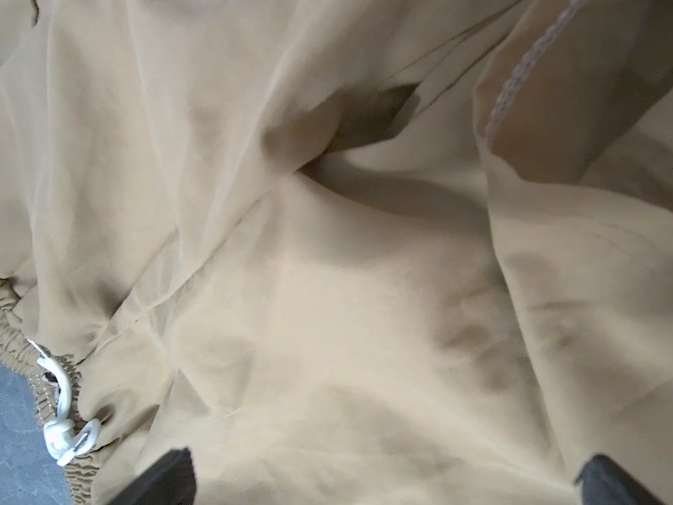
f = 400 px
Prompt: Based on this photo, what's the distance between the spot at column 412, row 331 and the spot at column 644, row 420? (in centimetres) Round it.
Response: 8 cm

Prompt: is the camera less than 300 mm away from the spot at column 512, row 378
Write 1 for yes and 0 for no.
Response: 1

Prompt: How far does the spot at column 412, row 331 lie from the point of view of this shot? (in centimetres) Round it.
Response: 14 cm

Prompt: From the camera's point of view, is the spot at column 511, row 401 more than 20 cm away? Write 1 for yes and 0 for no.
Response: 0

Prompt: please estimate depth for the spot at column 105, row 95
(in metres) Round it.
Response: 0.22 m

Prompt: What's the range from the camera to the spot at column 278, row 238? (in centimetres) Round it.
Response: 15 cm

